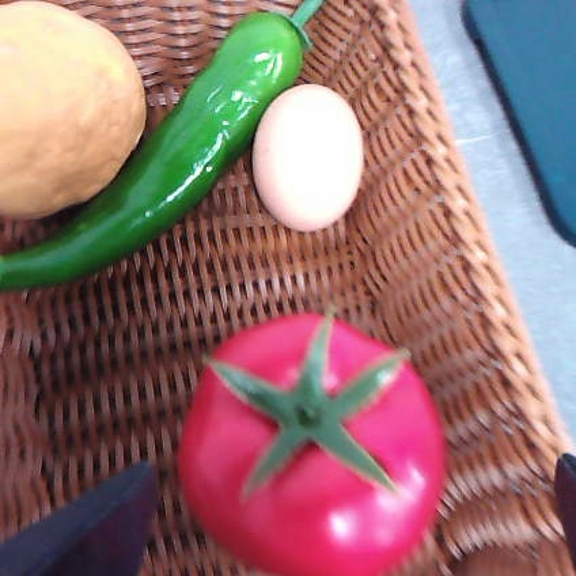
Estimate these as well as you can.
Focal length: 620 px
Input: Which side of the long green chili pepper located at (x=151, y=169) would you tap to send it toward the middle of the picture, left or right?
Output: Left.
Input: For someone standing behind the camera and looking the same way, is the orange-yellow oblong fruit located at (x=23, y=102) to their left or right?
Output: Left.
Input: In the image, which direction should the long green chili pepper located at (x=151, y=169) be nudged to increase its distance from the round red tomato located at (x=310, y=455), left or right?
Output: Left.
Input: The brown woven wicker basket located at (x=457, y=291) would vanish from the frame earliest under a pan in which direction, left or right?
Output: Left.
Input: When the orange-yellow oblong fruit located at (x=23, y=102) is pulled away from the pale egg located at (x=309, y=155), which side of the orange-yellow oblong fruit located at (x=23, y=102) goes last, right or left?
Output: Right.
